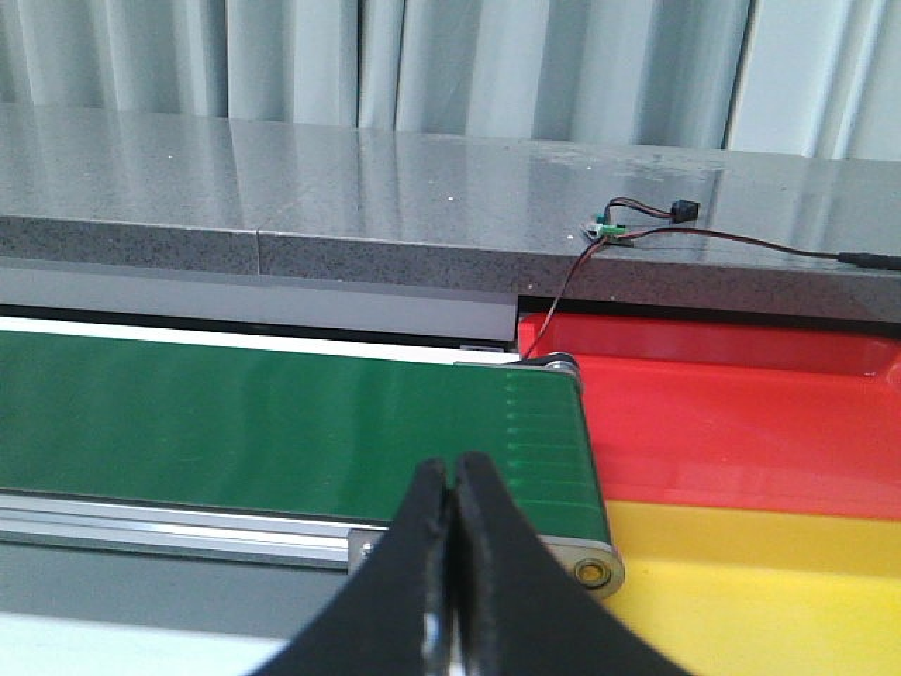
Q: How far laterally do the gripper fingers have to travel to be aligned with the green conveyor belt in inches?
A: left by 4.5
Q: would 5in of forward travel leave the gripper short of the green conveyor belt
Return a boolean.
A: true
